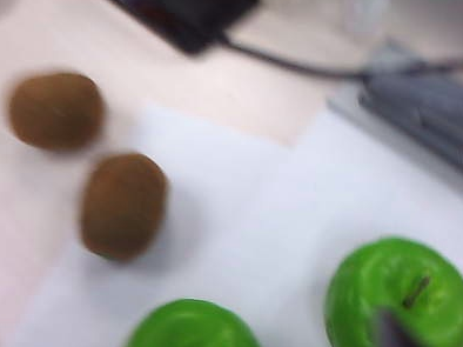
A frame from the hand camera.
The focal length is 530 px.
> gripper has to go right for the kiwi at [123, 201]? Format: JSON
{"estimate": false}
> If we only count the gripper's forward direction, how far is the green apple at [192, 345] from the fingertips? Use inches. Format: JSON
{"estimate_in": 4.1}
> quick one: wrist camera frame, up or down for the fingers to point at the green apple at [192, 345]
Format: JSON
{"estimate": "down"}
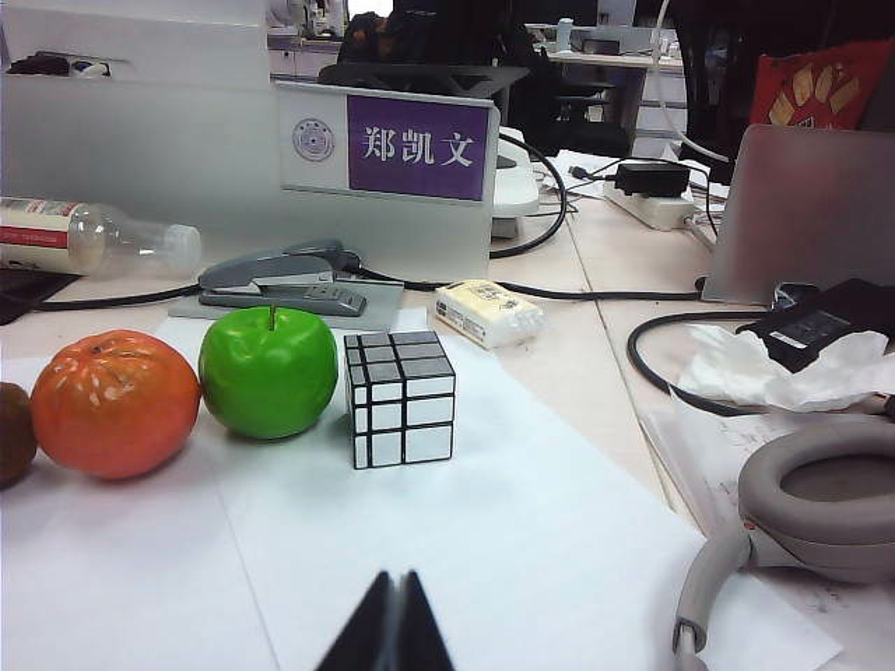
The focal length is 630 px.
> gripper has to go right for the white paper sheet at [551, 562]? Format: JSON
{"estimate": true}
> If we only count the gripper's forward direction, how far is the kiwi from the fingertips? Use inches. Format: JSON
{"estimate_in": 7.2}
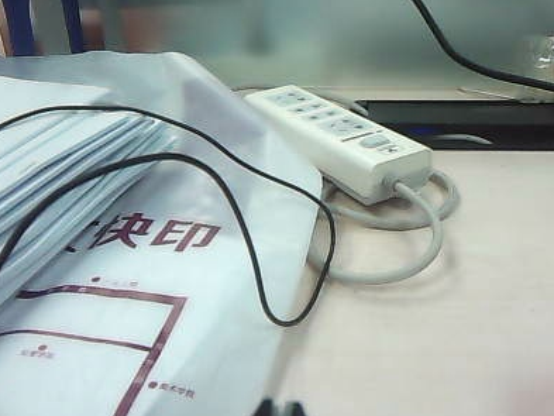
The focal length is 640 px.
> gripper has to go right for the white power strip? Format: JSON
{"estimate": true}
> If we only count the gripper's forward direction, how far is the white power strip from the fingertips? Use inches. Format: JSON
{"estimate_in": 12.8}
